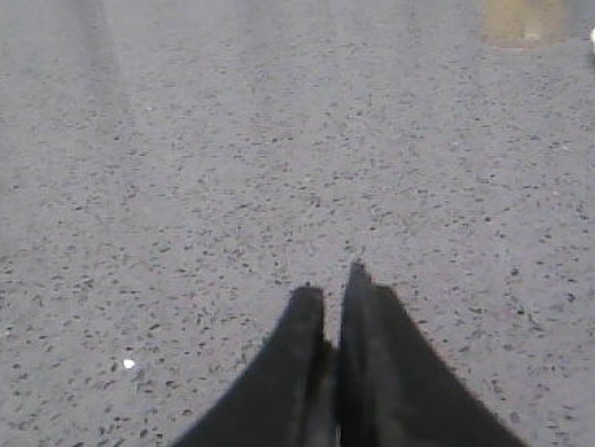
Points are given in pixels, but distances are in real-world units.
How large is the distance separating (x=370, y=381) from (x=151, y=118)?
0.326m

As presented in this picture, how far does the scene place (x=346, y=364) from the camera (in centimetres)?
11.4

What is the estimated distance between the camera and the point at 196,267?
275mm

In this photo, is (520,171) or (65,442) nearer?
(65,442)

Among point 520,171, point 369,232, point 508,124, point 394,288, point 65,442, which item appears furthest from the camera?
point 508,124

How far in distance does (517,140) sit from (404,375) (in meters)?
0.255

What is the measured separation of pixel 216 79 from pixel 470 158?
17.5 cm

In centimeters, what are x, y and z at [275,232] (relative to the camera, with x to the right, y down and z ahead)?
(-0.8, 0.3, 28.8)

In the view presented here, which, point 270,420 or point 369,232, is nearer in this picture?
point 270,420

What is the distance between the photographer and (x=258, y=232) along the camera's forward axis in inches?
11.38

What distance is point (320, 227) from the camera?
0.287 metres

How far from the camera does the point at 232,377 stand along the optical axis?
224mm

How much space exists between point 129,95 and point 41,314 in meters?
0.195

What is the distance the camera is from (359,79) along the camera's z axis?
413 millimetres

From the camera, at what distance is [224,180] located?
328mm

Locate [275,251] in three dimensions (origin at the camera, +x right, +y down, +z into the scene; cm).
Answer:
(-0.7, 1.0, 27.6)

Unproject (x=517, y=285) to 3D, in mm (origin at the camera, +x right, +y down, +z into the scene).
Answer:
(68, 19, 242)

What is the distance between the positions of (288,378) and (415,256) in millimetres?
176

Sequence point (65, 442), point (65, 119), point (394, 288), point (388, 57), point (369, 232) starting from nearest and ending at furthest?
point (65, 442), point (394, 288), point (369, 232), point (65, 119), point (388, 57)

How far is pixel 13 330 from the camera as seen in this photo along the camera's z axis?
0.257 meters

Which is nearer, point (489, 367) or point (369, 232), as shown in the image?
point (489, 367)

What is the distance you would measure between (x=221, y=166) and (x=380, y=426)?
266mm

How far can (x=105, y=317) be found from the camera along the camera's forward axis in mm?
257
